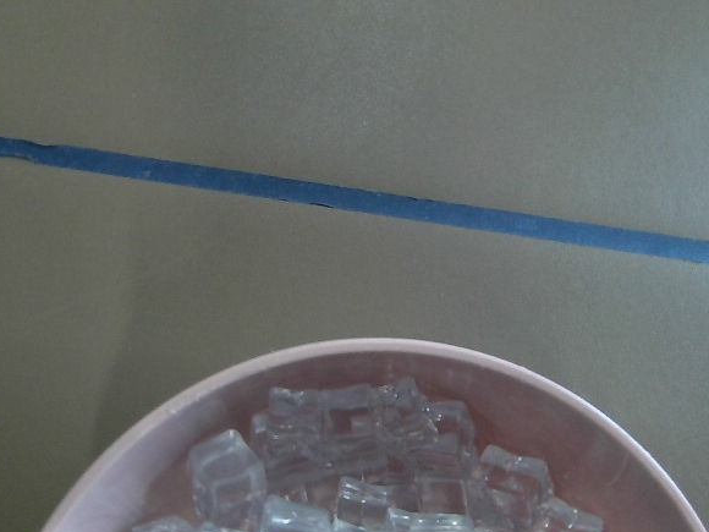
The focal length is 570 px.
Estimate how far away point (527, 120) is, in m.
0.256
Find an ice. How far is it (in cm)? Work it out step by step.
Location: (229, 477)
Edge pixels: (223, 434), (234, 527)
Size in pixels = sqrt((234 - 223)^2 + (527 - 434)^2) = 94 px
Actual size: about 3.1 cm
Distance from the camera = focal length * actual size / size in pixels = 570 * 3.1 / 94 = 18.8 cm
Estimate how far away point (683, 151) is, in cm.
25.8
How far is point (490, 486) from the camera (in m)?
0.202
